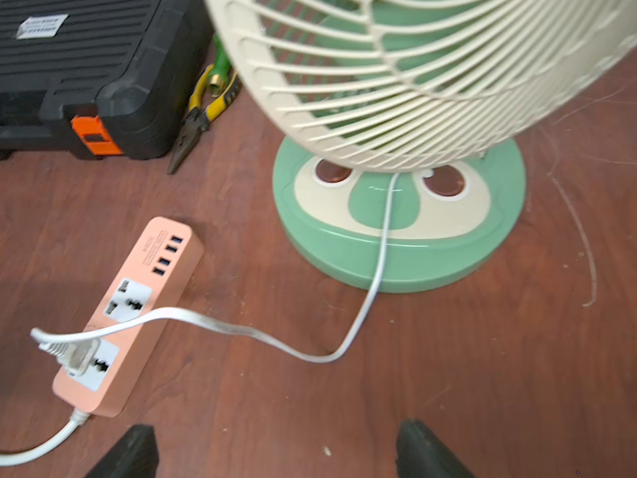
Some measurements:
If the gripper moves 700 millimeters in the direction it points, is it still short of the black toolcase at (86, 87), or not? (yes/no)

no

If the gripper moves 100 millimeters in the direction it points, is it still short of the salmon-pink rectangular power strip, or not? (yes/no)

yes

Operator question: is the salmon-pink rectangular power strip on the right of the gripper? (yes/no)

no

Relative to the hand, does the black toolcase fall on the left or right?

left

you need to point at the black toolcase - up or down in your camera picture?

up

